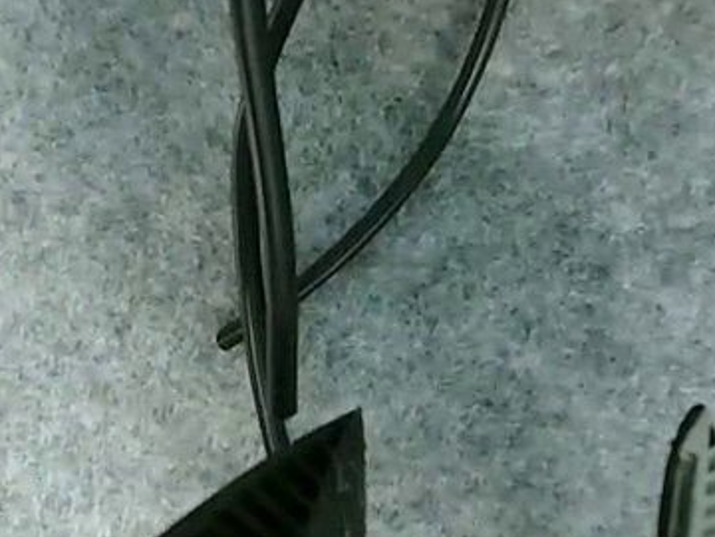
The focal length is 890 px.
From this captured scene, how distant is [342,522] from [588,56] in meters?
0.077

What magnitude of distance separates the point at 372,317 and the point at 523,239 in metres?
0.028

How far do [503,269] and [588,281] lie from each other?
0.014 metres

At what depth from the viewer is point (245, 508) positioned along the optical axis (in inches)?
4.06

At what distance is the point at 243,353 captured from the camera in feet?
0.519

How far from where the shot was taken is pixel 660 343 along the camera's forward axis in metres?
0.135

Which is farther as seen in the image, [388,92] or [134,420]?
[134,420]

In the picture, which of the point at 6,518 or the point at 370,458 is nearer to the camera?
the point at 370,458

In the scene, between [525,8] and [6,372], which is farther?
[6,372]

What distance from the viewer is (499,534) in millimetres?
146

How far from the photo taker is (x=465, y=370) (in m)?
0.145

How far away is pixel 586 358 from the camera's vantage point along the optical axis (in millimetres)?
139

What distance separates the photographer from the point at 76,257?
16.7 centimetres

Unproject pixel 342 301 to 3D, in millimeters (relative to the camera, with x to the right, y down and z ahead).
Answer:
(-3, 6, 151)

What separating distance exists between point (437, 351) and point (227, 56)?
61 mm

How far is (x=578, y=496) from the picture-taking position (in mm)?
141

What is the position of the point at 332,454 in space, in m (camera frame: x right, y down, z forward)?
(-0.003, 0.024, 0.115)

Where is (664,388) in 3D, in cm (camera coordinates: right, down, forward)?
(4.7, 1.9, 13.5)

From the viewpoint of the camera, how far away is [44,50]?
165 mm
